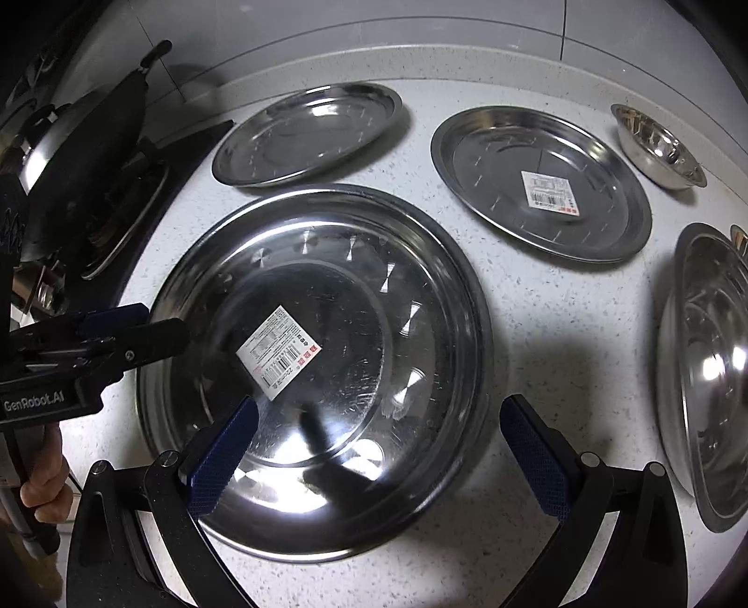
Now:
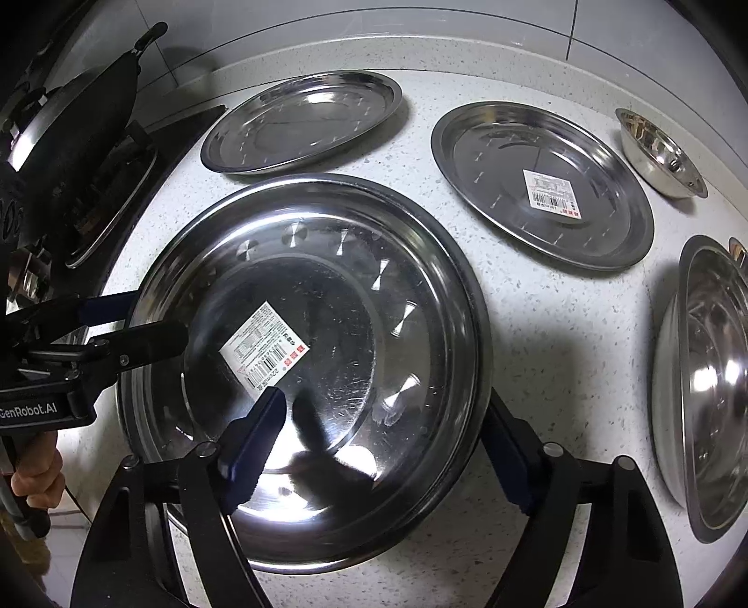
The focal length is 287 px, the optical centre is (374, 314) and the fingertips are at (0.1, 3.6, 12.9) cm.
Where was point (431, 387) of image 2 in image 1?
[436, 382]
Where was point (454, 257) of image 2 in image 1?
[455, 258]
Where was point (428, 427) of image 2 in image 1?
[434, 420]
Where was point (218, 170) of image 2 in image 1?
[229, 182]
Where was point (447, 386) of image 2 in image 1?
[452, 381]
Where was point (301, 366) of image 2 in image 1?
[314, 365]
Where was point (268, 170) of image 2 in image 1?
[277, 182]
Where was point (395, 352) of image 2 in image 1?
[402, 350]
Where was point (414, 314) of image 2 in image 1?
[420, 313]
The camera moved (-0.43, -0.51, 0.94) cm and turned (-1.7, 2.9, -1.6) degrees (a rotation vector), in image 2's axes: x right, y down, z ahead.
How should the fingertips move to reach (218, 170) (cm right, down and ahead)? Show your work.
In image 1: (229, 182)
Lens distortion: too large to triangulate
Estimated depth ≈ 19.3 cm
Right of the camera ≈ -13.3 cm
Down from the camera ≈ -12.3 cm
Offset = (right, down, depth) − fingertips = (-13.3, -12.3, 19.3) − (0.1, 3.6, 12.9) = (-13.4, -15.9, 6.4) cm
Between the fingers? no
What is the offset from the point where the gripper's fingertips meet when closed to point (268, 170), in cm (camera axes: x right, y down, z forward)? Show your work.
In image 1: (277, 182)
Lens distortion: too large to triangulate
Estimated depth ≈ 19.7 cm
Right of the camera ≈ -8.5 cm
Down from the camera ≈ -11.5 cm
Offset = (right, down, depth) − fingertips = (-8.5, -11.5, 19.7) − (0.1, 3.6, 12.9) = (-8.6, -15.1, 6.8) cm
Between the fingers? no
